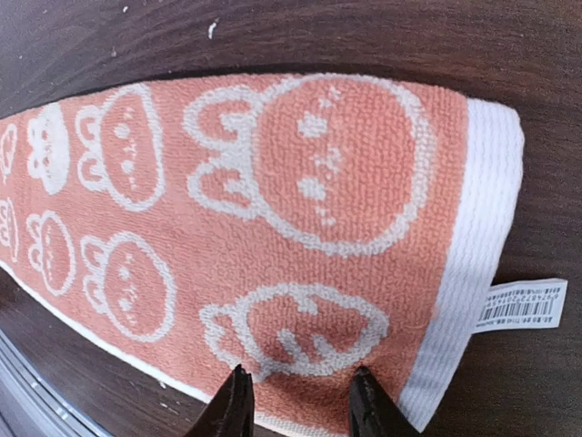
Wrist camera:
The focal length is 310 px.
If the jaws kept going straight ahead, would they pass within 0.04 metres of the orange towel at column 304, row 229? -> no
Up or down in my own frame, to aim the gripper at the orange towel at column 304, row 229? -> up
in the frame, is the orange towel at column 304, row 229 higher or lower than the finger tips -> higher
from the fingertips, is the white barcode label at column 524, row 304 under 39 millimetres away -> no
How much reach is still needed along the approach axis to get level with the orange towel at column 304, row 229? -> 0.012 metres
